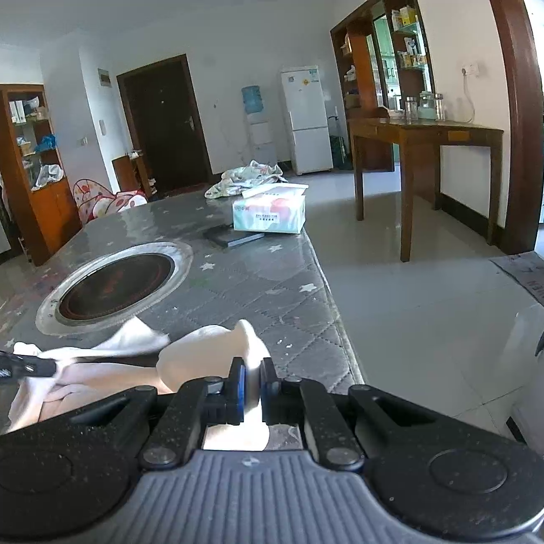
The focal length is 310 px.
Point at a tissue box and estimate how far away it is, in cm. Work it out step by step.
Pixel: (272, 206)
Edge pixels: (232, 205), (305, 209)
Size in the image = √((305 − 232)² + (209 − 205)²) = 73 px
Physical size ≈ 12.6 cm
Depth = focal length × physical size / size in the image = 310 × 12.6 / 73 = 53.5 cm
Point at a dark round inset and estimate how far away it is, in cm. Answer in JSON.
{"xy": [128, 280], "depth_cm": 51.9}
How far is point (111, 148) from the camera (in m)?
3.435
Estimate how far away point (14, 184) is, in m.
2.481
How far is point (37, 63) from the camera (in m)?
2.382
